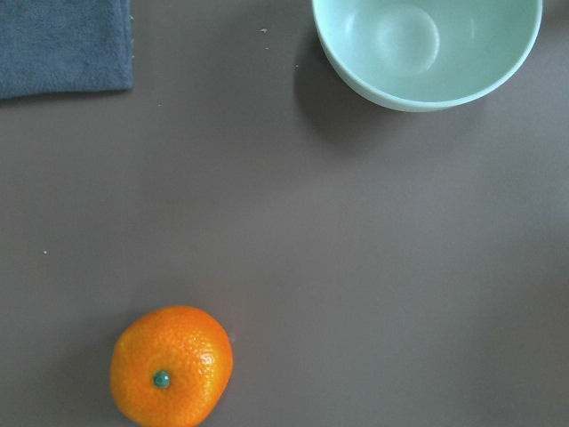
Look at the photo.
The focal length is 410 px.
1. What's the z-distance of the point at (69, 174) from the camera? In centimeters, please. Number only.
29.2
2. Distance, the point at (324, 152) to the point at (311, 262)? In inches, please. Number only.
3.1
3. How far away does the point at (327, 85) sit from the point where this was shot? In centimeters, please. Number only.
29.5
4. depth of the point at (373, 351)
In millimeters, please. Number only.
282
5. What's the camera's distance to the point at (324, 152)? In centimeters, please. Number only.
29.2
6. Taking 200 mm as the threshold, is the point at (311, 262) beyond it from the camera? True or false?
True.
